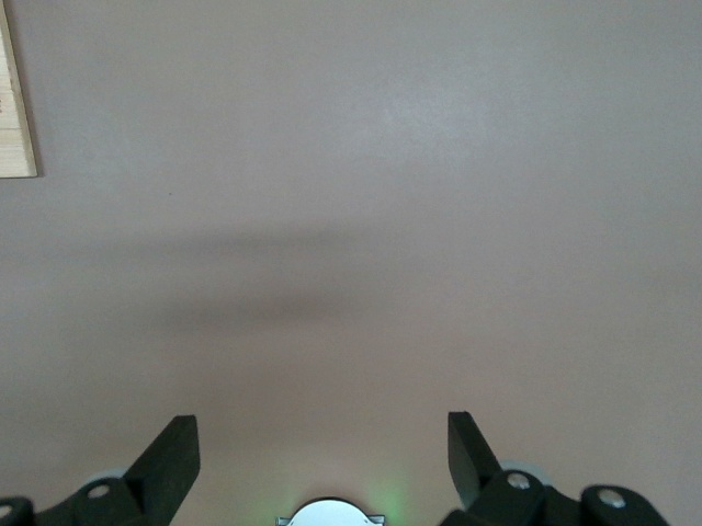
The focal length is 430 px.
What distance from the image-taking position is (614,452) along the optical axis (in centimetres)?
68.0

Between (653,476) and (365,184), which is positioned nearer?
(365,184)

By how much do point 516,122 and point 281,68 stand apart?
1.064 feet

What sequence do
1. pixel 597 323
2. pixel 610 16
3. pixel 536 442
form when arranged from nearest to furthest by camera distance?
pixel 610 16 → pixel 597 323 → pixel 536 442

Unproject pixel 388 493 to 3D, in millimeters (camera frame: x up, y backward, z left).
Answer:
(-381, -702, -58)

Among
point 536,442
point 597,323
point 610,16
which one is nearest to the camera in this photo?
point 610,16

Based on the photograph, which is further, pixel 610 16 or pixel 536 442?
pixel 536 442

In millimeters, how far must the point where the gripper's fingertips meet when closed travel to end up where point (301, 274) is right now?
466

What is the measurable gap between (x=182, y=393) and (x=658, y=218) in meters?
0.758

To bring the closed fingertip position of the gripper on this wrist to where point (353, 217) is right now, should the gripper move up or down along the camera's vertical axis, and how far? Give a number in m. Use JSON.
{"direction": "up", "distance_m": 0.127}

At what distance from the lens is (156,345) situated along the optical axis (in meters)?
0.650

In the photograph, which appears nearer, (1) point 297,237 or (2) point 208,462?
(1) point 297,237

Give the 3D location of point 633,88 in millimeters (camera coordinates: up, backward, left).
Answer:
(236, -561, -374)

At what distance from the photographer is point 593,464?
2.250 feet

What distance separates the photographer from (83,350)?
2.144 ft

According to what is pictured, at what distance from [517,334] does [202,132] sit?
1.780 feet

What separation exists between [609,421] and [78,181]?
882 mm

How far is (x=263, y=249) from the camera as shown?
616 mm

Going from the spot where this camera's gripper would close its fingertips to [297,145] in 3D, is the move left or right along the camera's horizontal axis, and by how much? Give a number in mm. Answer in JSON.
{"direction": "left", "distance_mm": 66}

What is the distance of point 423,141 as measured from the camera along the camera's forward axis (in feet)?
1.906

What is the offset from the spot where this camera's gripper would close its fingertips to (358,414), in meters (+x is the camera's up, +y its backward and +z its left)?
(-0.178, -0.507, -0.018)

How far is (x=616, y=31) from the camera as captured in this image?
0.546 metres

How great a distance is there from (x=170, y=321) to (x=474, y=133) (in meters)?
0.520

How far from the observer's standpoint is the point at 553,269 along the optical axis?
61.7 centimetres

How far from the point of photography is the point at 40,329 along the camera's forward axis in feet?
2.123

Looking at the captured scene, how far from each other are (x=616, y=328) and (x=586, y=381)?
0.096 meters

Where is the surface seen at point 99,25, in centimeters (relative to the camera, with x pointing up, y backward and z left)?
(31.5, -55.4, 33.5)
